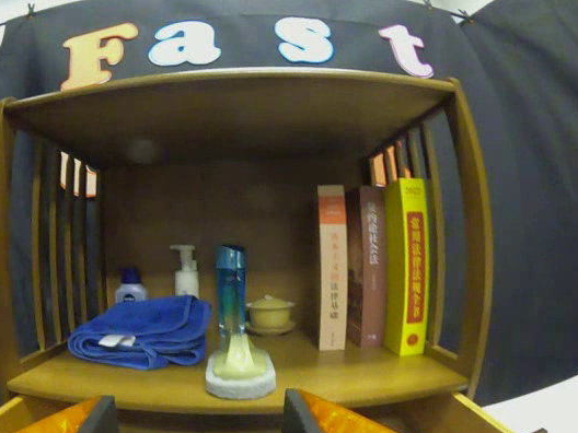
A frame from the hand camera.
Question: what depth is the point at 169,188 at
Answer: Estimated at 0.709 meters.

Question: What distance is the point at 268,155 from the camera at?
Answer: Around 0.710 meters.

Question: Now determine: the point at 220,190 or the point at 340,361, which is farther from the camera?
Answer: It would be the point at 220,190.

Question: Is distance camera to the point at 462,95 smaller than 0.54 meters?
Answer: yes

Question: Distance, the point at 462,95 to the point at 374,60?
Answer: Around 1.042 meters.

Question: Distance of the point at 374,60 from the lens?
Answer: It's roughly 1.297 meters from the lens.

